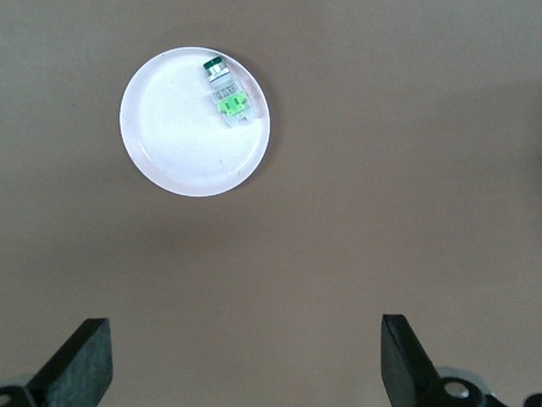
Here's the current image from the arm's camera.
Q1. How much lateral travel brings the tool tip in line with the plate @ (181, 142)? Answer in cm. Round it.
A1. 11 centimetres left, more or less.

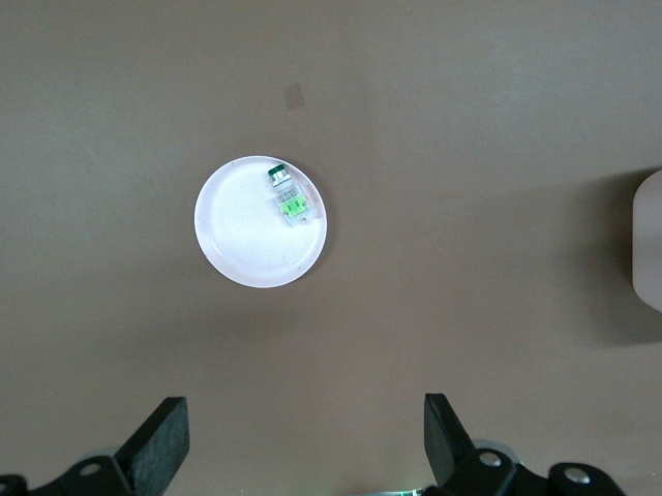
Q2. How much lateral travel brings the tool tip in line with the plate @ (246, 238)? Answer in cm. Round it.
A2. 12 centimetres left, more or less.

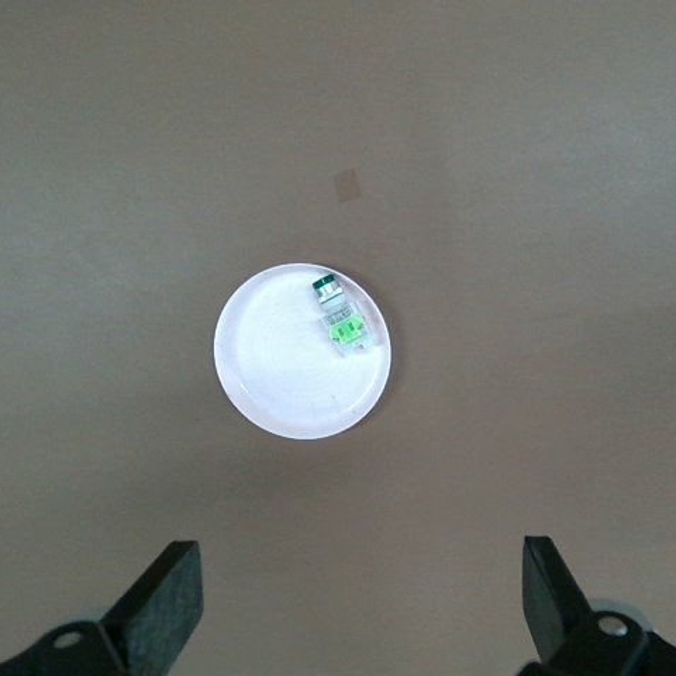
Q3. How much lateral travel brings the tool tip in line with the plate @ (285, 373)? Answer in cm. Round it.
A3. 11 centimetres left, more or less.

